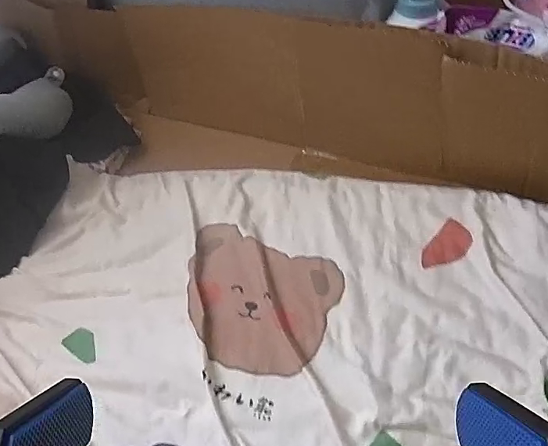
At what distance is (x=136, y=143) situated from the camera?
93.7cm

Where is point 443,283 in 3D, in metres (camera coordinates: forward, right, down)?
(0.676, 0.203, 0.072)

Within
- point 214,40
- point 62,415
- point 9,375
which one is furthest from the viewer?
point 214,40

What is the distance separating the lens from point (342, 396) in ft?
1.96

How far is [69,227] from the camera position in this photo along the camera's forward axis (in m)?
0.80

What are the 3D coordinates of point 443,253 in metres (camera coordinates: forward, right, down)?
(0.702, 0.210, 0.037)

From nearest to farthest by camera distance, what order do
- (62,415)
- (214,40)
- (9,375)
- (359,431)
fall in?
(62,415)
(359,431)
(9,375)
(214,40)

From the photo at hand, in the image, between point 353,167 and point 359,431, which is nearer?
point 359,431

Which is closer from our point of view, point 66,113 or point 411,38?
point 411,38

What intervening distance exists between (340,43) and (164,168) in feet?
1.15

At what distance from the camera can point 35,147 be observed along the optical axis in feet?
2.65

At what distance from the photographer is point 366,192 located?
0.79m

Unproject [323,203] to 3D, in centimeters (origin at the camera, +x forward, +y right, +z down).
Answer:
(78.4, 6.6, -2.6)

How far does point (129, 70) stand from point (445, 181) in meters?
0.54

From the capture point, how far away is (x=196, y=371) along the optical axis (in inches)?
25.00

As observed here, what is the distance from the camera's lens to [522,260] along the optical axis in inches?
26.30

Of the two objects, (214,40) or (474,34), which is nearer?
(474,34)

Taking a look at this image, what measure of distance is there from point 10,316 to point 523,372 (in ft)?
2.12

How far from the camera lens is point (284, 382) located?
616 mm

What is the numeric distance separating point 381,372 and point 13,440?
0.56 m

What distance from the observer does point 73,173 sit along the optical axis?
84.2 cm

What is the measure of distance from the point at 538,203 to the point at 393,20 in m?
0.30

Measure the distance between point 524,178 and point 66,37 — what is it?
28.47 inches
